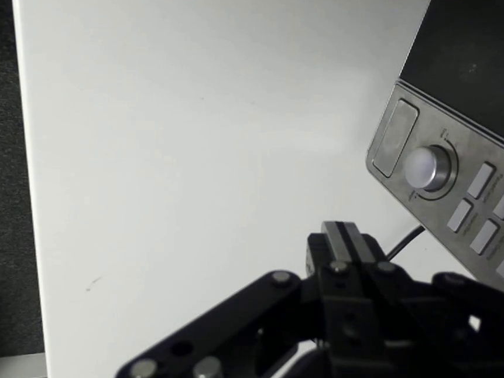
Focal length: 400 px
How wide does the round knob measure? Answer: Approx. 1.3 inches
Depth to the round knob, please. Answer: Approx. 10.8 inches
